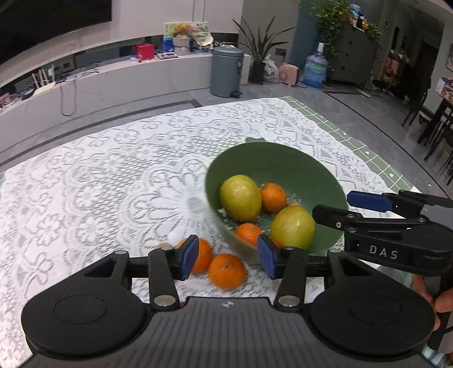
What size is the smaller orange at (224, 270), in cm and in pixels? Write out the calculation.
Physical size ≈ 4.4 cm
Edge pixels: (210, 263), (244, 280)
Size in pixels = √((244 − 210)² + (280 − 263)²) = 38 px
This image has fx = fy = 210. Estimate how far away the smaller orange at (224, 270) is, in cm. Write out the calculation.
Depth = focal length × physical size ÷ size in pixels = 210 × 4.4 ÷ 38 = 24.3 cm
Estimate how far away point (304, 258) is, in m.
0.09
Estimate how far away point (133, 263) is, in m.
0.09
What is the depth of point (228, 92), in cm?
158.5
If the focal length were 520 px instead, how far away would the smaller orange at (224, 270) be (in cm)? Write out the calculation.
Depth = focal length × physical size ÷ size in pixels = 520 × 4.4 ÷ 38 = 60.2 cm
